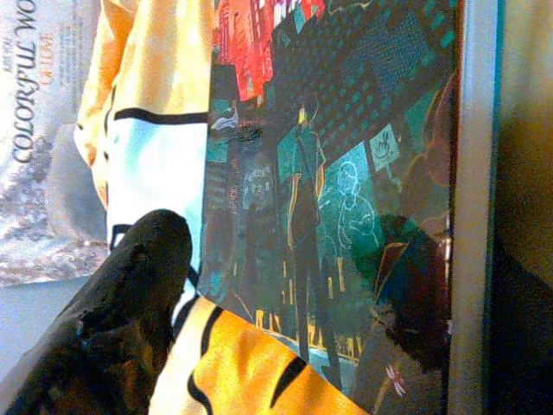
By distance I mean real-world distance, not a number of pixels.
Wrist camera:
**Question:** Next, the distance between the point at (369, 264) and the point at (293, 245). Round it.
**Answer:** 4 cm

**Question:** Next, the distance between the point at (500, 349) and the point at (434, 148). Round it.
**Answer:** 4 cm

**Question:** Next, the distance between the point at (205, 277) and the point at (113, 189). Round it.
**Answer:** 9 cm

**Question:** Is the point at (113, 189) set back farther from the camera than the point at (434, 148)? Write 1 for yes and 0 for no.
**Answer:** 1

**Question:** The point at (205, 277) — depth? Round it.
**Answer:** 19 cm

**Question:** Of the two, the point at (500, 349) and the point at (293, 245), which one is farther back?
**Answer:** the point at (293, 245)

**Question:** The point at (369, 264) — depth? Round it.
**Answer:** 8 cm

